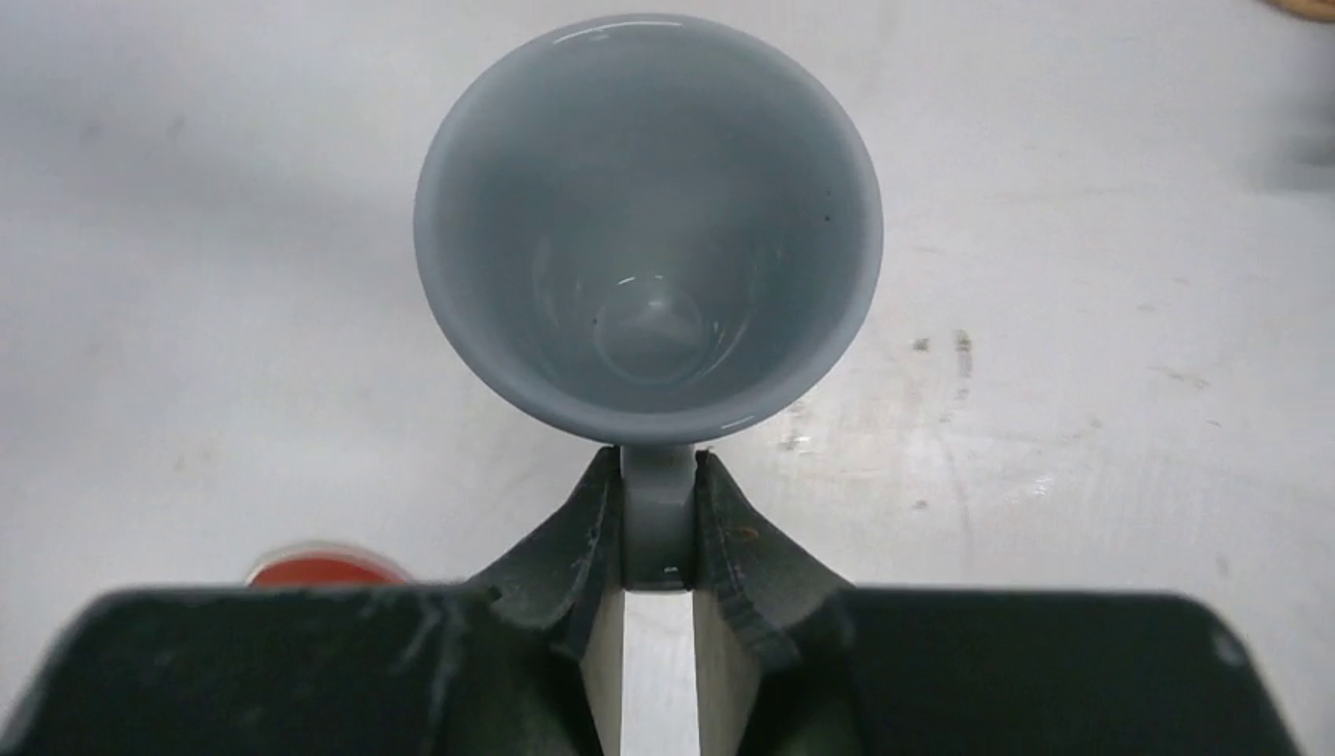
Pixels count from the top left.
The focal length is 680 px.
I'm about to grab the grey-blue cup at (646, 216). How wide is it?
8.7cm

